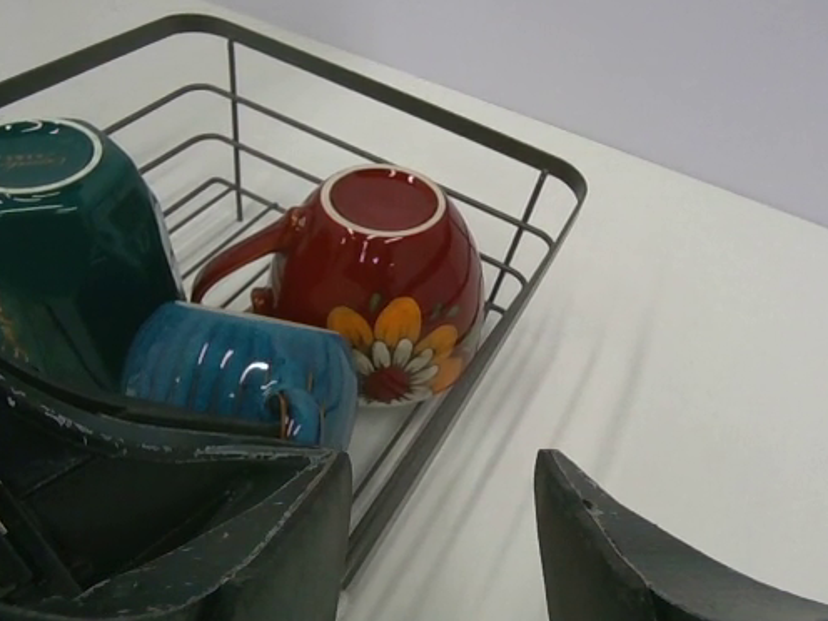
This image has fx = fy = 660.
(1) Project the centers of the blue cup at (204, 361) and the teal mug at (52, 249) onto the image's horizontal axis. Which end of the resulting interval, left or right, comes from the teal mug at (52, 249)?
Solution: left
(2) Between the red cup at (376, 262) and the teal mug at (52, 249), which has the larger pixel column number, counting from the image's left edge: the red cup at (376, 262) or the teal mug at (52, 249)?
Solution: the red cup
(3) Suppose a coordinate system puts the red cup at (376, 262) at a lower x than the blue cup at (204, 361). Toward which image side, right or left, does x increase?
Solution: left
